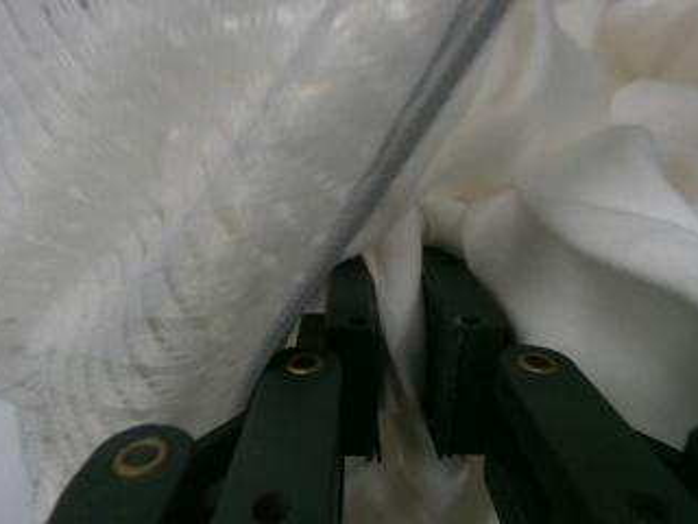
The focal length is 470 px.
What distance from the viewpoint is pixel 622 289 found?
8.2 centimetres

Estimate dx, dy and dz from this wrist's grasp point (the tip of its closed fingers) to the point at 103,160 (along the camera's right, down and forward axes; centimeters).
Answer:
(-8.7, -3.9, 3.5)

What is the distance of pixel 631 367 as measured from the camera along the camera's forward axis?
8.0 cm

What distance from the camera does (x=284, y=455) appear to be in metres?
0.057

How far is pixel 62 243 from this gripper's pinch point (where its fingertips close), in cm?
10.6

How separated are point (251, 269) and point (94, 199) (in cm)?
7.7

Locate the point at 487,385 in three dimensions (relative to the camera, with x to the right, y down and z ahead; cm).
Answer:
(2.3, 2.0, 7.8)

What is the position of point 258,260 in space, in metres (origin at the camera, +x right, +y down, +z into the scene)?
(-0.020, 0.000, 0.103)

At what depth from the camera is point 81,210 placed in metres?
0.147

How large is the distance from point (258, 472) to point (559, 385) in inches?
1.69

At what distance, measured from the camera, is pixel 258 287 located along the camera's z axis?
10.2 centimetres

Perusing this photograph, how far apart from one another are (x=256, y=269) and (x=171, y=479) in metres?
0.055

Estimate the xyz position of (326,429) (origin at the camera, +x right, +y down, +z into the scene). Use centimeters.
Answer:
(-0.3, 2.1, 6.1)

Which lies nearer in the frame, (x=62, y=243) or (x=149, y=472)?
(x=149, y=472)

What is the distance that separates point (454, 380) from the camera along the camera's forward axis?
79 mm

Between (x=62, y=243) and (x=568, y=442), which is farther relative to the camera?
(x=62, y=243)

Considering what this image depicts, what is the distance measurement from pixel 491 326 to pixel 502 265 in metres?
0.016

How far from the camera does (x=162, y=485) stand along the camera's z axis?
0.052 metres

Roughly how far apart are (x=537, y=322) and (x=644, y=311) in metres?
0.017

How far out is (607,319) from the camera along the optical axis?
0.082m

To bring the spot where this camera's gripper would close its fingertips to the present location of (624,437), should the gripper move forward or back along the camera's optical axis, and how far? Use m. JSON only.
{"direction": "back", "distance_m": 0.055}

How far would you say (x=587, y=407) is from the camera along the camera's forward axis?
2.48 inches

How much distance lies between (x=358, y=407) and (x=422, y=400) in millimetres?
15
